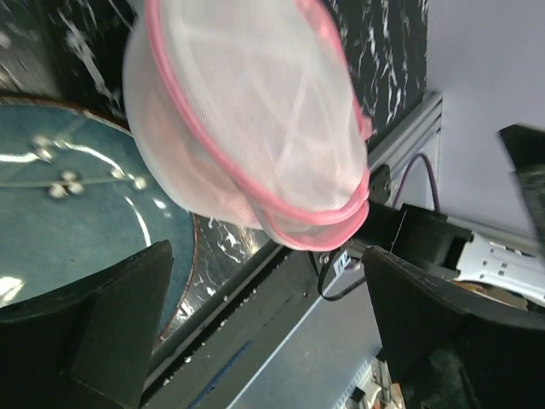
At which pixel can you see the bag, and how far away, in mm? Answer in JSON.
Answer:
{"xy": [255, 119], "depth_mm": 152}

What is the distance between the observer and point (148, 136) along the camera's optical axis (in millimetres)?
185

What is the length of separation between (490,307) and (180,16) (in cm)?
14.7

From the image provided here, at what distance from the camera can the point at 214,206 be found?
21.1 centimetres

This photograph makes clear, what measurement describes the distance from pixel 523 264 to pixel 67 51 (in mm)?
495

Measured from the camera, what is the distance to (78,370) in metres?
0.077

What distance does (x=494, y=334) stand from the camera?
0.062 metres

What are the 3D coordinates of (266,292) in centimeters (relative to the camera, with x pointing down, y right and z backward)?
(10.2, -0.8, -40.0)

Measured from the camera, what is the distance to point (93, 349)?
0.083 meters

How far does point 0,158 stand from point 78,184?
4.2cm

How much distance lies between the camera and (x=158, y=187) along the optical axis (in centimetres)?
23.9

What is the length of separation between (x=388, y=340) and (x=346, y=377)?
0.648m

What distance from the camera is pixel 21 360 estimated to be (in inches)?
2.35

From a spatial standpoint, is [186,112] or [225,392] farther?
[225,392]

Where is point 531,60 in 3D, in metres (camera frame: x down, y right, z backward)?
(-0.219, 0.383, -0.488)

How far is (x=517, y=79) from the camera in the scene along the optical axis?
515mm

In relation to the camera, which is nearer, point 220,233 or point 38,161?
point 38,161

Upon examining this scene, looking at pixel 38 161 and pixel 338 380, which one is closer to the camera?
pixel 38 161
